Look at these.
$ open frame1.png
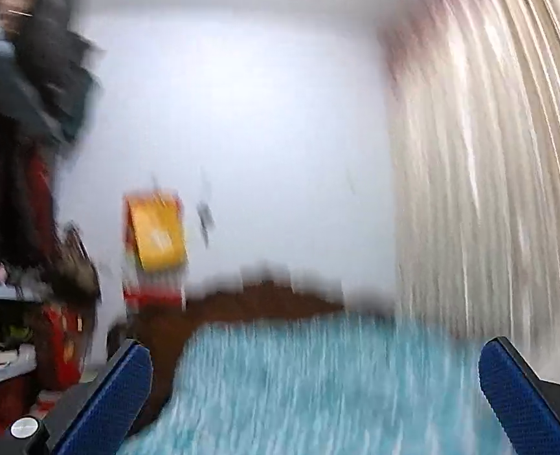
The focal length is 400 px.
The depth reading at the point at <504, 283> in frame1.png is 1.6 meters.
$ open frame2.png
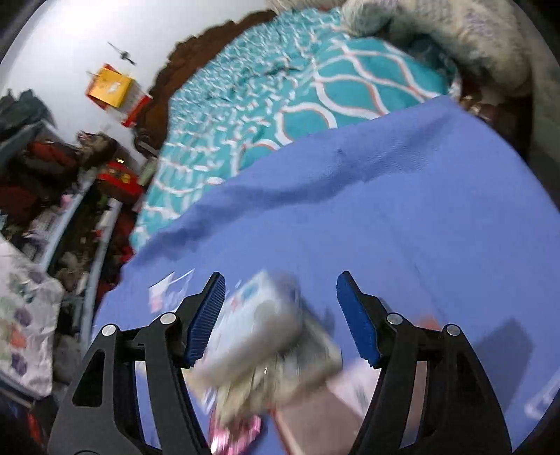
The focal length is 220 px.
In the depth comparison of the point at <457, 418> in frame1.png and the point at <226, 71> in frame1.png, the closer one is the point at <457, 418> in frame1.png.
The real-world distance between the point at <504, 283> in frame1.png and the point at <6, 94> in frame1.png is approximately 2.4 meters.
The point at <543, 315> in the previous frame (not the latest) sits 1.4 meters from the camera.
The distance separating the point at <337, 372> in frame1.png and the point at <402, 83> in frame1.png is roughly 2.1 meters.
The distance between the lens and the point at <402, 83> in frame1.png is 2.7 meters.
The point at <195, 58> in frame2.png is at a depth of 1.3 meters.
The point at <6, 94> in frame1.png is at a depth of 1.4 meters.
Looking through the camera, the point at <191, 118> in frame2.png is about 1.0 meters away.
